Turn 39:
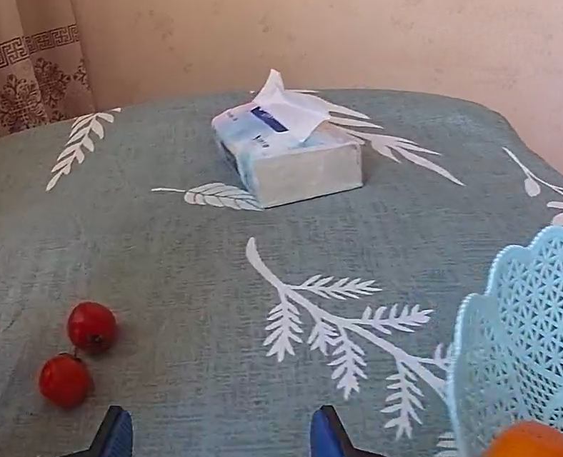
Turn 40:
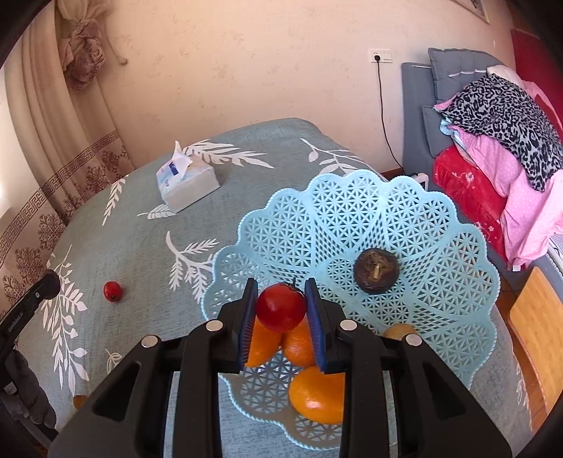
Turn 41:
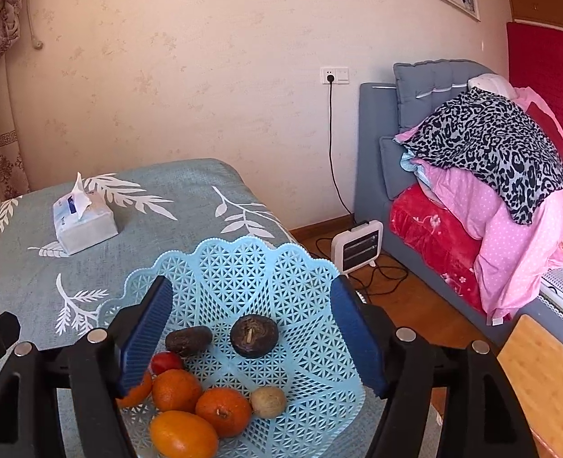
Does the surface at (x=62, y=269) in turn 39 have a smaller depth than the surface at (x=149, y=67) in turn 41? yes
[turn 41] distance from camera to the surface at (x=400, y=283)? 131cm
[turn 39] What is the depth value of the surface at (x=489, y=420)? 15cm
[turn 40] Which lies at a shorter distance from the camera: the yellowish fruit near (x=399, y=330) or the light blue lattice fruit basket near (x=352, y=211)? the yellowish fruit
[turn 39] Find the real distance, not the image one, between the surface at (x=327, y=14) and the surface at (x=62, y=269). 99cm
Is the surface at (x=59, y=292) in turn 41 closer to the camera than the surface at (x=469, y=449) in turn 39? no
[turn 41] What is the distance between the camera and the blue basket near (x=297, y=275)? 25cm
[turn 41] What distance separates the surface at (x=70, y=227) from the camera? 31cm
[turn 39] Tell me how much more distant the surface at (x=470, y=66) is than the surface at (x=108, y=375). 87cm
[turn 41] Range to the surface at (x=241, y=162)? 128cm
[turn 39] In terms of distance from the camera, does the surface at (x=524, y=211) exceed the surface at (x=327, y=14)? no
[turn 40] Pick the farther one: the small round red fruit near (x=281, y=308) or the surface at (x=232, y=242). the surface at (x=232, y=242)
